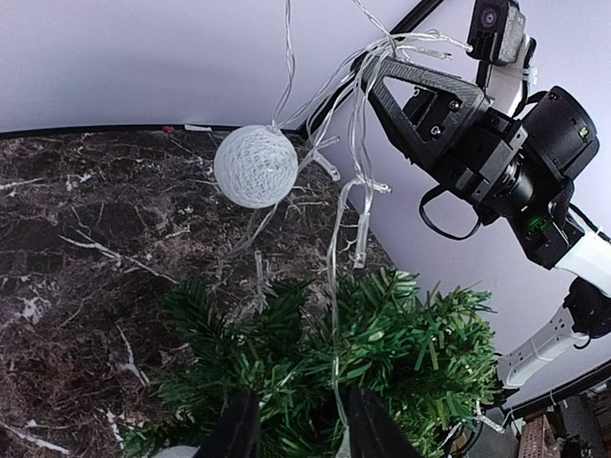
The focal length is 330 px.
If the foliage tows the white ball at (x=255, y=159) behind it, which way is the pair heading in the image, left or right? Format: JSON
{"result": "right"}
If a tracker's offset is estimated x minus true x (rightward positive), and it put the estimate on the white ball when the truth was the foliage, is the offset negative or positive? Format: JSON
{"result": "negative"}
